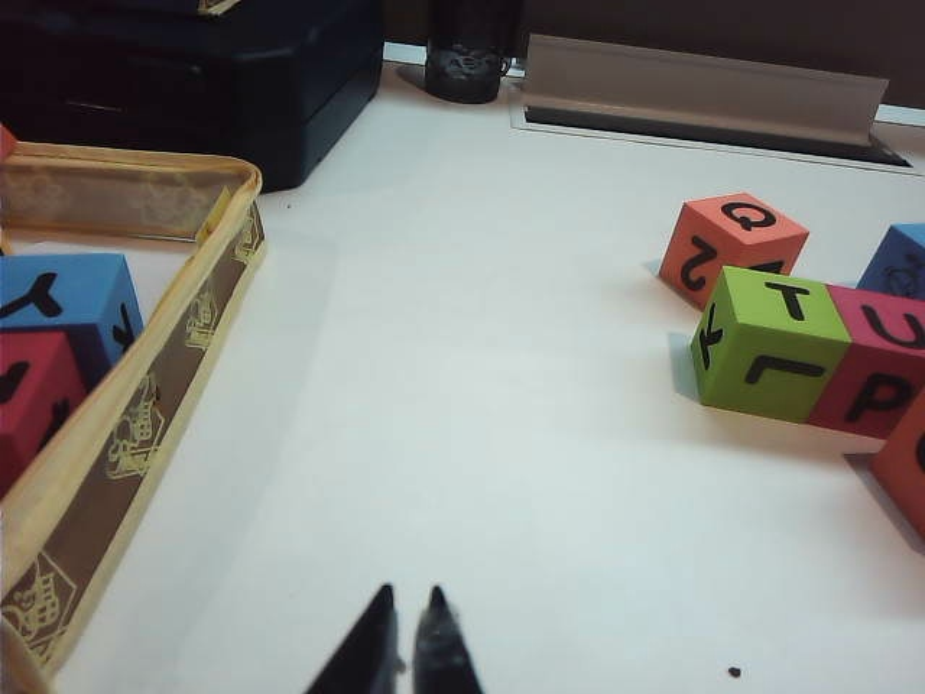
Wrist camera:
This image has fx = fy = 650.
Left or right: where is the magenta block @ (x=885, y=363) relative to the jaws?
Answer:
right
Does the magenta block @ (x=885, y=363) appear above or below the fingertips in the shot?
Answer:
Above.
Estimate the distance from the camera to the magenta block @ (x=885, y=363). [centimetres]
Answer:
28.9
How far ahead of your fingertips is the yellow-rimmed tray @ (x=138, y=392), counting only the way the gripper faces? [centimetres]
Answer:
12.9
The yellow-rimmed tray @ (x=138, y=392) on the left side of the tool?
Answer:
Yes.
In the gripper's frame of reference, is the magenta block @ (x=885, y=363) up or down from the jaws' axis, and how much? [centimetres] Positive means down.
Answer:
6.6
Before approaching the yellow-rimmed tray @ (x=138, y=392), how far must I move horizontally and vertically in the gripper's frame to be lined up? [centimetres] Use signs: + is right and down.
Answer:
(-11.0, 4.6)
